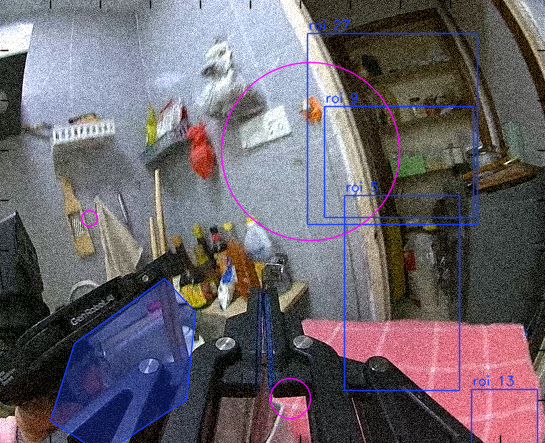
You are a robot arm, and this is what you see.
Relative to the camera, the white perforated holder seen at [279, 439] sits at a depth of 173 mm.
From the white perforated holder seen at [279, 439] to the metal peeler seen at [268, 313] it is 190 mm.
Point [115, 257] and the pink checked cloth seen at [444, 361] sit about 931 mm from each other.
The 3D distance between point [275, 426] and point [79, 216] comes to 853 mm.
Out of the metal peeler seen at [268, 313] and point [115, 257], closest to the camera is the metal peeler seen at [268, 313].
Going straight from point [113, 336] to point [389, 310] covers 979 mm.
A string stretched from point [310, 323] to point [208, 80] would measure 827 mm.
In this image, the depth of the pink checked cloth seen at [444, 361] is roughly 283 mm.
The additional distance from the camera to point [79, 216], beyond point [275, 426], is 480 mm.
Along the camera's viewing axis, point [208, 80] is 743 mm out.
